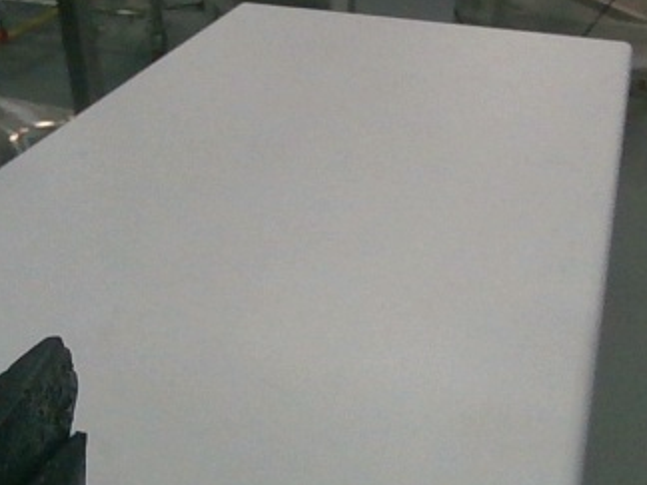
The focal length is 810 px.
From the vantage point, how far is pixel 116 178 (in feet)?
2.203

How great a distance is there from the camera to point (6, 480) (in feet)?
0.288

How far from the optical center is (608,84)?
0.807 m

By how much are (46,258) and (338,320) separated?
217 mm

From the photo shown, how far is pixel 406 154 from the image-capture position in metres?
0.696

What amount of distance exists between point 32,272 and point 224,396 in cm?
18.9

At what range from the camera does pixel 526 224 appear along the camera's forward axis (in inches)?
23.75

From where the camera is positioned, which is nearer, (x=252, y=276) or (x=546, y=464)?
(x=546, y=464)

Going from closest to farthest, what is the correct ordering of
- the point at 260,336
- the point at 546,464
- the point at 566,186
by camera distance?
1. the point at 546,464
2. the point at 260,336
3. the point at 566,186

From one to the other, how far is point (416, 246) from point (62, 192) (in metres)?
0.288

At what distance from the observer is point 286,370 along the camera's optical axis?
0.474 meters

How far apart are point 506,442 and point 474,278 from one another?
5.87 inches

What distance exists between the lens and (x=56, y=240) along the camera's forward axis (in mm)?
595

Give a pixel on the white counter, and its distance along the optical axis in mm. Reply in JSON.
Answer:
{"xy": [328, 246], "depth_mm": 585}

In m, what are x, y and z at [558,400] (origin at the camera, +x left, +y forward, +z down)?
(-0.129, 0.446, 0.086)

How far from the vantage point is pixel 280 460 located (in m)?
0.416

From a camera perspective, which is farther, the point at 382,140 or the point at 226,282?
the point at 382,140

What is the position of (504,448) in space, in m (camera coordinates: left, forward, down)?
(-0.092, 0.418, 0.105)
